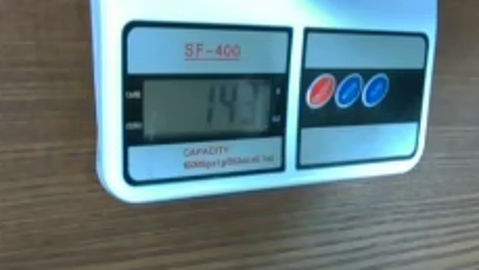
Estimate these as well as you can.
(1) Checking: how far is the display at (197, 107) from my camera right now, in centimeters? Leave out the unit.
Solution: 24.2
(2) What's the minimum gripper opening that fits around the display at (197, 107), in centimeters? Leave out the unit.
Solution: 2.0
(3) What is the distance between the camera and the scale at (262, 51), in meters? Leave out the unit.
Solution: 0.251
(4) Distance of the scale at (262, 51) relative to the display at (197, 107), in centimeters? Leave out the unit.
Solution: 3.3
